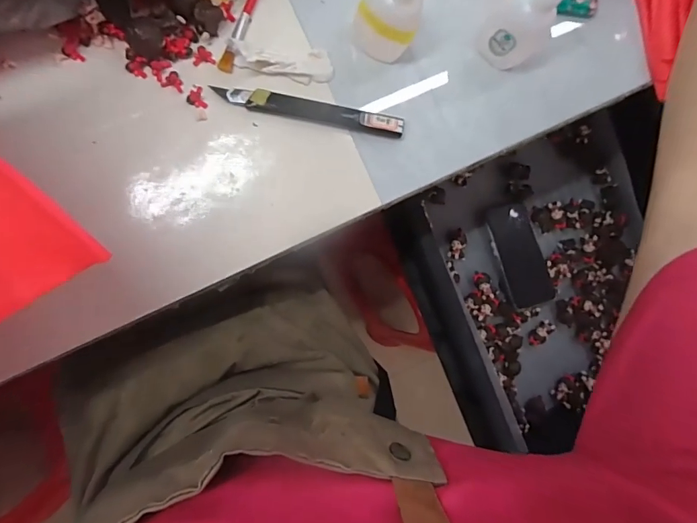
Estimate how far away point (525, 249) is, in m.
0.665
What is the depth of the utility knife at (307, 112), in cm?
33.2
